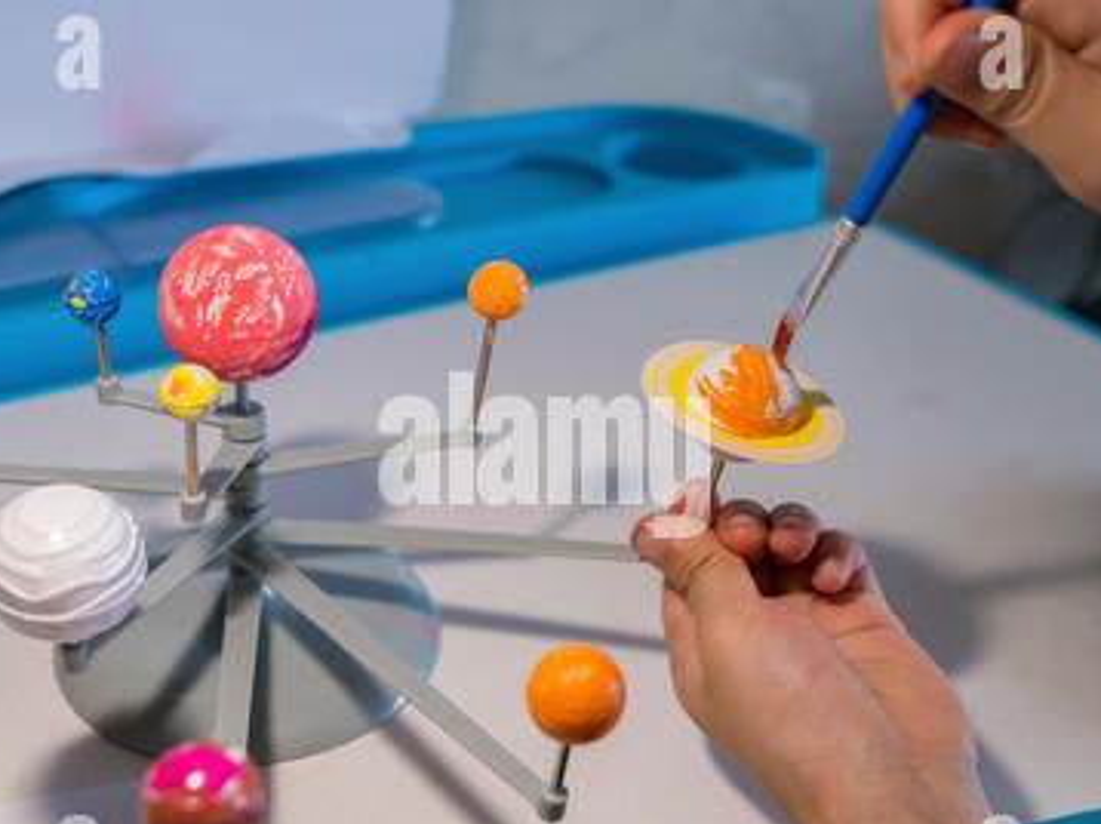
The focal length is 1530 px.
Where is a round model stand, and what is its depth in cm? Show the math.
Position in the image: (290, 662)
Edge pixels: (66, 696), (438, 625)
Apparent size = sqrt((438 - 66)^2 + (696 - 625)^2) = 379 px
Real size: about 11.0 cm
Distance from the camera = focal length * real size / apparent size = 1530 * 11.0 / 379 = 44.4 cm
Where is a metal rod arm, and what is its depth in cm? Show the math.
Position in the image: (435, 539)
Edge pixels: (262, 530), (635, 551)
Apparent size = sqrt((635 - 262)^2 + (551 - 530)^2) = 374 px
Real size: about 10.9 cm
Distance from the camera = focal length * real size / apparent size = 1530 * 10.9 / 374 = 44.6 cm
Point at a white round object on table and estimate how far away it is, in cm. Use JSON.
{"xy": [63, 564], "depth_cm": 32.5}
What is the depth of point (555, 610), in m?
0.499
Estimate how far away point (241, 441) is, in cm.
40.4
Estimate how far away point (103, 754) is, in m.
0.426
